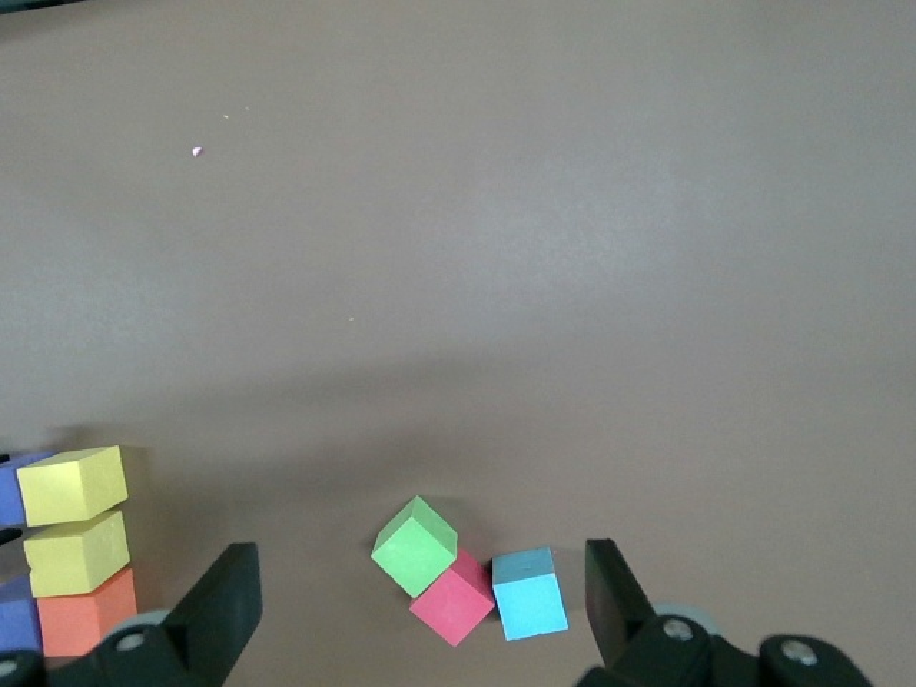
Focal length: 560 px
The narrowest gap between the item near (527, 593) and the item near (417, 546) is 4.4cm.
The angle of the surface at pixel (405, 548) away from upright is 89 deg.
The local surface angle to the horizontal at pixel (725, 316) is 0 deg.
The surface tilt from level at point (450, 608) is 0 deg.
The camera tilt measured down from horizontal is 84 deg.
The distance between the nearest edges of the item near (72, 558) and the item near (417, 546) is 27.8cm.
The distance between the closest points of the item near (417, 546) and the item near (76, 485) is 27.5cm.
